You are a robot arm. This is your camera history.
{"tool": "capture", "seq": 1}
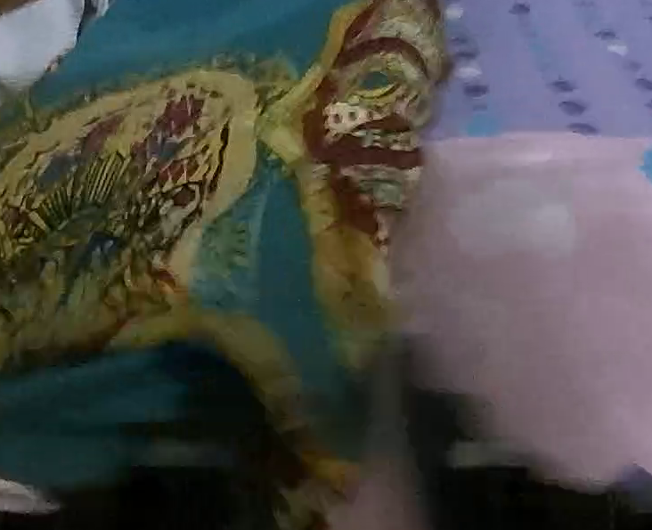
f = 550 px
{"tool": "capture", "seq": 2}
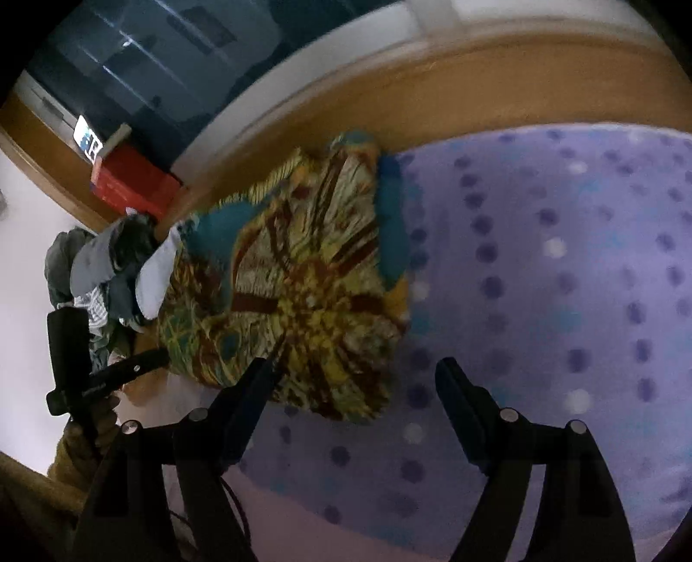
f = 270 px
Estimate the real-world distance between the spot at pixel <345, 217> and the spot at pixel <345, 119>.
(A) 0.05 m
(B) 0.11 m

B

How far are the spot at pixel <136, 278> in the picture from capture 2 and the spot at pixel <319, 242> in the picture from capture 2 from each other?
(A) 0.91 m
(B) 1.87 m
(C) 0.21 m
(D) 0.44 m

D

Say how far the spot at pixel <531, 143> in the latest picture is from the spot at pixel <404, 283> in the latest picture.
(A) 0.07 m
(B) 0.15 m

B

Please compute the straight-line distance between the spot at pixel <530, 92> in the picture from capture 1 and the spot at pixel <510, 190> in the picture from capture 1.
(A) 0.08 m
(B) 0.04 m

A

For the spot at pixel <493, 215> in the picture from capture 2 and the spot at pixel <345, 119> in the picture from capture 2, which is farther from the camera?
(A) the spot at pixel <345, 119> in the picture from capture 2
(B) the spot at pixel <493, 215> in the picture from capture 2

A

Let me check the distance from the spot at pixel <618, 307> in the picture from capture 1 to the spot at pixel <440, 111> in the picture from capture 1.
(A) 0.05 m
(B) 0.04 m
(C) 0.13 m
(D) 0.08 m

C

